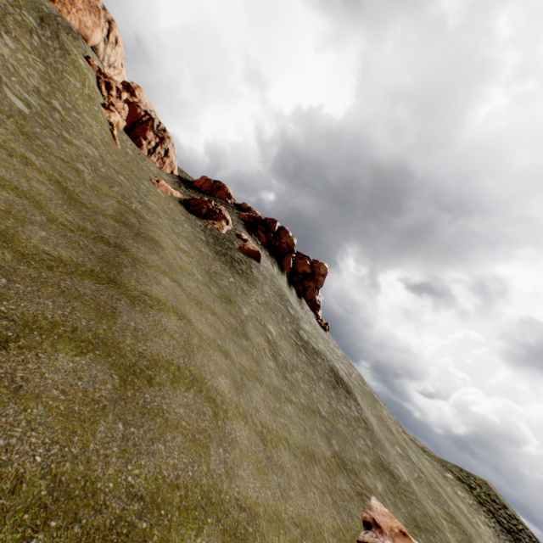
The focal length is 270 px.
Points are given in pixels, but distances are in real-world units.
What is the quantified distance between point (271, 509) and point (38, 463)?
20.5ft

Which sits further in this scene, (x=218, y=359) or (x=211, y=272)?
(x=211, y=272)

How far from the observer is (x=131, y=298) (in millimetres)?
9031

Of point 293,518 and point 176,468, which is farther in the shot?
point 293,518

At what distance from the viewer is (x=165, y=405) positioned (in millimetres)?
6734

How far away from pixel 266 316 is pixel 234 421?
1435 centimetres

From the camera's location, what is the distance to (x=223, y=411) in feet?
28.3

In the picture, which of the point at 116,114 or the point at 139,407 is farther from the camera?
the point at 116,114

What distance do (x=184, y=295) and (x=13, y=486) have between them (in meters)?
9.38

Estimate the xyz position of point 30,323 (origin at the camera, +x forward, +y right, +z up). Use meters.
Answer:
(5.76, -5.10, -1.11)

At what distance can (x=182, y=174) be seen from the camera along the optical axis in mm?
50188

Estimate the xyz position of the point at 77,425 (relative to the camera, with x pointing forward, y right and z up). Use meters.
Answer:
(4.94, -3.53, -2.80)

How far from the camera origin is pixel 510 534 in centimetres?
3306

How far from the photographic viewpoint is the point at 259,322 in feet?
68.0

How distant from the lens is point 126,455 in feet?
17.1

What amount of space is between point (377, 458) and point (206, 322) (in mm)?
16514

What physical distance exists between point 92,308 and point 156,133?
128 feet

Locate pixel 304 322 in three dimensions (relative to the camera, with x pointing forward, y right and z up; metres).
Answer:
(29.98, 3.61, -5.67)

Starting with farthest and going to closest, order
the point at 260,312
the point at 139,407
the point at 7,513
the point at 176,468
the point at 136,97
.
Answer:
1. the point at 136,97
2. the point at 260,312
3. the point at 139,407
4. the point at 176,468
5. the point at 7,513

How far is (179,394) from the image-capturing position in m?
7.45

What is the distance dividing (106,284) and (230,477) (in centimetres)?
669

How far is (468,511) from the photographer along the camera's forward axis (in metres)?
31.0

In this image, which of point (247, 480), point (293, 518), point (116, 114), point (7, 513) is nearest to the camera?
point (7, 513)
